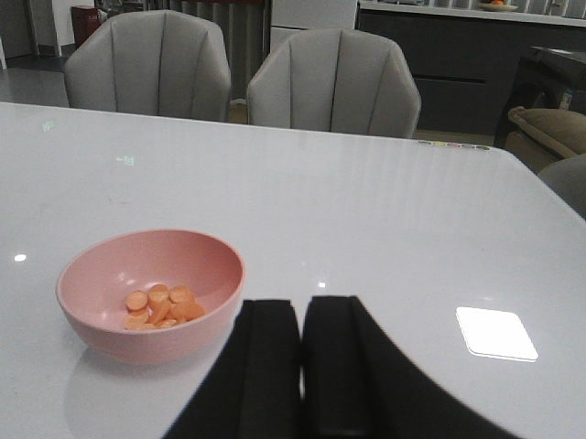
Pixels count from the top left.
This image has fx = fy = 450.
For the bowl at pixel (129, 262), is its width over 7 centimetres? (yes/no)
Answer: Yes
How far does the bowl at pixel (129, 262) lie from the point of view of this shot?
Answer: Maybe 381 millimetres.
